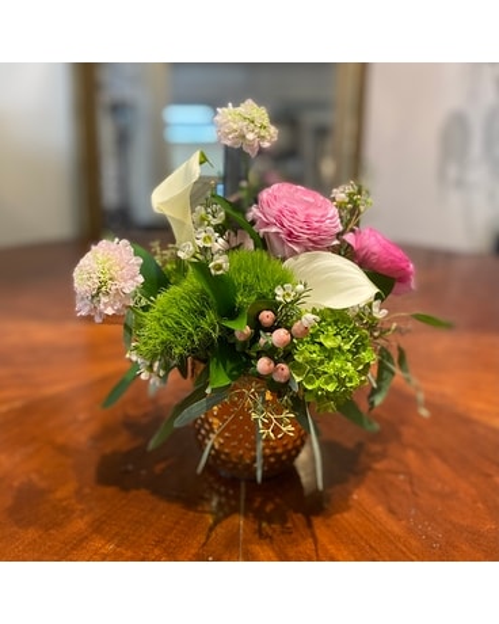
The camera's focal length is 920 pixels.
What does the pink ranunculus flower at column 294, row 220 measure across? Measure in cm. No need to be exact.
About 7 cm
is the green viburnum bloom at column 332, row 360 thinner than 3 cm across
Answer yes or no.
No
Tell me if the flower arrangement would slide into a 59 cm opening without touching the sides. Answer yes or no.
Yes
